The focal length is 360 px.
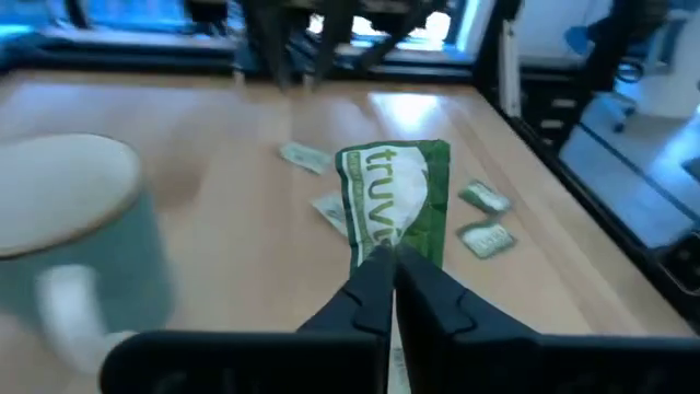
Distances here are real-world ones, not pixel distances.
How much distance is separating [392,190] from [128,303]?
180 mm

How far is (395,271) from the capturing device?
8.8cm

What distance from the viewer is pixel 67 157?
0.647ft

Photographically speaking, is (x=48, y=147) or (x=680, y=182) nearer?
(x=48, y=147)

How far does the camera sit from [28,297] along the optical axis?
0.163 metres

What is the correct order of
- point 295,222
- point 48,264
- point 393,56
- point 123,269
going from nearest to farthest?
1. point 48,264
2. point 123,269
3. point 295,222
4. point 393,56

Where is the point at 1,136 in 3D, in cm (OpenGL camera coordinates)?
(-38.5, 7.0, -38.4)

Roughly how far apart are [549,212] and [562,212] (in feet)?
0.055

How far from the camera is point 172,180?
36.3 centimetres

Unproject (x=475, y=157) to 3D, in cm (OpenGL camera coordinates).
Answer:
(15.9, 5.7, -46.1)

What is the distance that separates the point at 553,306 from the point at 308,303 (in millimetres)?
205

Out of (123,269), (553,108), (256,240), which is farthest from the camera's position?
(553,108)

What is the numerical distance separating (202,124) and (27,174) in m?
0.276

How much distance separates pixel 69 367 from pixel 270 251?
151 mm

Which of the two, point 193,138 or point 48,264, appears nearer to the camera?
point 48,264

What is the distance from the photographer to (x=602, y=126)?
2.550m

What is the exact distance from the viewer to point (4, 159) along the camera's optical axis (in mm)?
187

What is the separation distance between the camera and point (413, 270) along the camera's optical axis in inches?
3.37

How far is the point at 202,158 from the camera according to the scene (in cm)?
39.5

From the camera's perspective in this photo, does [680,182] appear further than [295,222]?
Yes

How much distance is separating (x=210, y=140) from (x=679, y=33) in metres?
3.237

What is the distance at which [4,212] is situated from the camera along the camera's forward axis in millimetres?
163

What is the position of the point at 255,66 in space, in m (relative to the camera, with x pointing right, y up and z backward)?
(-0.154, 0.211, -0.553)
